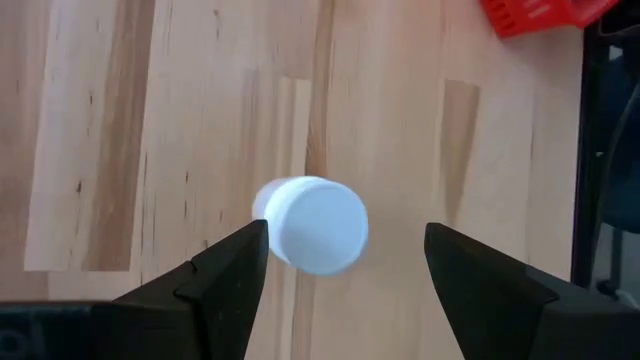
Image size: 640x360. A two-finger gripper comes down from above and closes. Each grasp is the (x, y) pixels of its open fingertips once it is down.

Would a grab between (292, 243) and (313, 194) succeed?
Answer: No

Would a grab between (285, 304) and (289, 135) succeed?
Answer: Yes

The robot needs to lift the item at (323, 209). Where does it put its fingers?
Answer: [[278, 278], [326, 162]]

